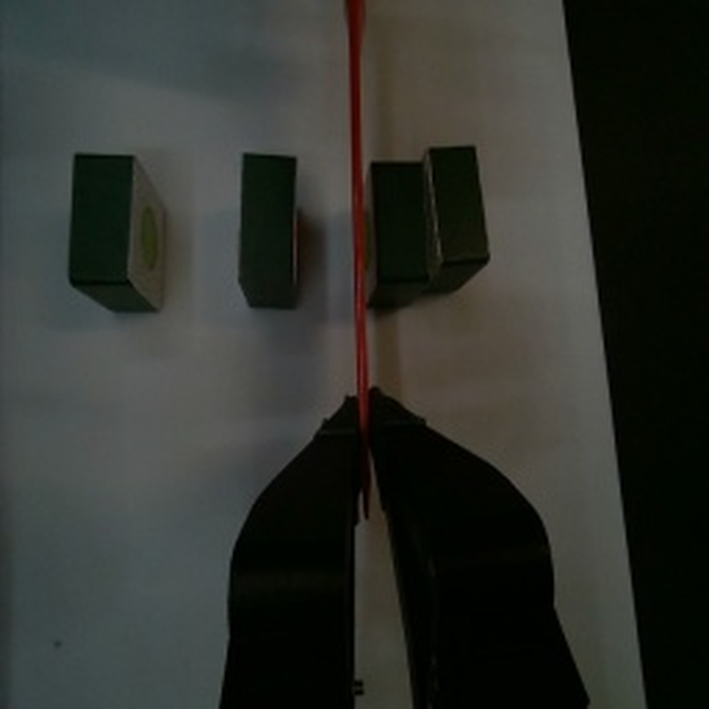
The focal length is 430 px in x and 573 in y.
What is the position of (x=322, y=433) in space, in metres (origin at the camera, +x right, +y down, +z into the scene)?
(-0.009, 0.016, 0.114)

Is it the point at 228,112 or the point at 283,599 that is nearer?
the point at 283,599

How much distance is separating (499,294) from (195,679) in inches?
6.40

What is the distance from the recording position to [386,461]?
0.359 feet

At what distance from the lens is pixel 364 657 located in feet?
0.524

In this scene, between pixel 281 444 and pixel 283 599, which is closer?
pixel 283 599

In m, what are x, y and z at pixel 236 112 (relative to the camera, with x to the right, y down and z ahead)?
(-0.049, -0.075, 0.175)

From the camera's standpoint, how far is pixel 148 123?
0.169m

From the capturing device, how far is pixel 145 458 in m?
0.158

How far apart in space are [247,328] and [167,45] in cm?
9.4

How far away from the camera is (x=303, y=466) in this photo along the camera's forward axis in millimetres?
98

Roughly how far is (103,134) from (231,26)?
0.202 feet

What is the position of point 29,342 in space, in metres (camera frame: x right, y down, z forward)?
(-0.122, -0.004, 0.158)

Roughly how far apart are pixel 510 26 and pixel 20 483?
24.8 cm

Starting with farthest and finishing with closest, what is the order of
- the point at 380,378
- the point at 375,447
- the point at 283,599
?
the point at 380,378, the point at 375,447, the point at 283,599

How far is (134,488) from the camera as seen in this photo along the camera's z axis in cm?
15.7

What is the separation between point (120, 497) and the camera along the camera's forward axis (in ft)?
0.512

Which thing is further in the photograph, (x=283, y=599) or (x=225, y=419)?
(x=225, y=419)

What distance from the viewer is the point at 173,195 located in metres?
0.168

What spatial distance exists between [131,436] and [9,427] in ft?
0.144

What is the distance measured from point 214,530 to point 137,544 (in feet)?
0.093

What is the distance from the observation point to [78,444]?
157 millimetres

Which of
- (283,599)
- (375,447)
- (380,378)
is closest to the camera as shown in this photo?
(283,599)
